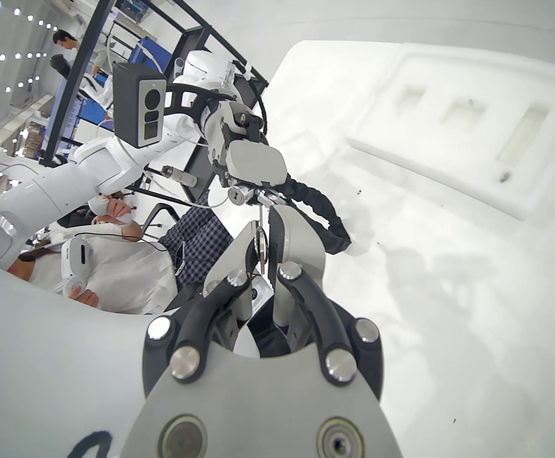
Prompt: Given the keyhole near (236, 195) and the spot at pixel (122, 257), return the one farther from the camera.
Response: the spot at pixel (122, 257)

Prompt: Can you tell if the spot at pixel (310, 287) is closer to the camera than the spot at pixel (398, 410)?
Response: yes

Prompt: Report the depth value at the spot at pixel (334, 155).
Response: 457 mm

Prompt: Measure the straight-line distance from the keyhole near (236, 195) to the spot at pixel (334, 155).
Response: 346 mm

Prompt: camera to the spot at pixel (310, 311) distance pls
Response: 71 mm

Prompt: Give the depth of the spot at pixel (390, 253) relative to the camera.
Response: 352 mm

